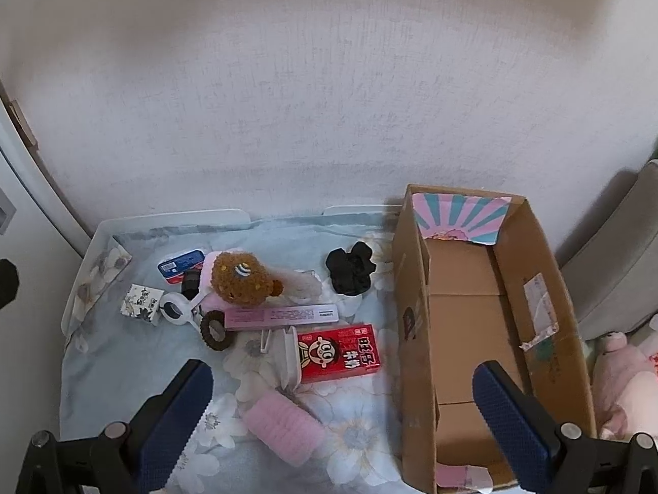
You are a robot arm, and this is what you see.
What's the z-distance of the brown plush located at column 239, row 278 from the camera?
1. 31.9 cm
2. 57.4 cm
1
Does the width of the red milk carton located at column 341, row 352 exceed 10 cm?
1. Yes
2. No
2
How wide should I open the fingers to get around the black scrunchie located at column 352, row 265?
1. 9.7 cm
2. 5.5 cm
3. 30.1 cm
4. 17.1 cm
2
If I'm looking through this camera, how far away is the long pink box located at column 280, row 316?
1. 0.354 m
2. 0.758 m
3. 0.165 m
1
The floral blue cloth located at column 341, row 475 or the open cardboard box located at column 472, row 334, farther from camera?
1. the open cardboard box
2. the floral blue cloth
1
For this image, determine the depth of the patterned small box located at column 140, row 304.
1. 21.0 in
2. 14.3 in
2
